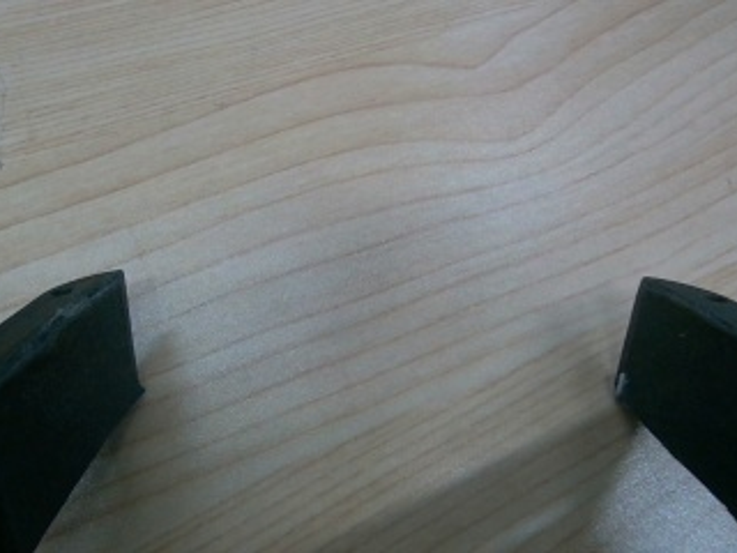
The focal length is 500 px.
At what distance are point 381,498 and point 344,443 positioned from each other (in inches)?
0.46

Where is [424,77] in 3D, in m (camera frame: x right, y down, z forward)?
(0.015, -0.053, 0.134)

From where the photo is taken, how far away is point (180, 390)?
0.10 meters

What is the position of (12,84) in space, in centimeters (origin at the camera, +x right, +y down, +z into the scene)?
(-9.3, -5.1, 12.3)

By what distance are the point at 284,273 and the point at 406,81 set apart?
2.48 inches

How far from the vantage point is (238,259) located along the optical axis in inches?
4.26

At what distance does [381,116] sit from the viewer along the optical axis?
0.13 metres

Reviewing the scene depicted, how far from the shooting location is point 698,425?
0.249 feet

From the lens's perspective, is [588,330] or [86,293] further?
[588,330]

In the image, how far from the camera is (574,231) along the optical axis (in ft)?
0.39

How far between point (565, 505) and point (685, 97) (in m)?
0.11

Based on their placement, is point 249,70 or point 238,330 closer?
point 238,330

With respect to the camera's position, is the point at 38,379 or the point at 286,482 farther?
the point at 286,482

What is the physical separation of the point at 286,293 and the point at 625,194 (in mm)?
83

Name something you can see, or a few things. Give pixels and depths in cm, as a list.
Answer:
- pale wood-grain counter [348, 162]: 12.1 cm

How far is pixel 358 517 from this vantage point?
3.51 inches

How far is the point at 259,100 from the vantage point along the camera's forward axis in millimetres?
127

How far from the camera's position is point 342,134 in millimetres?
124
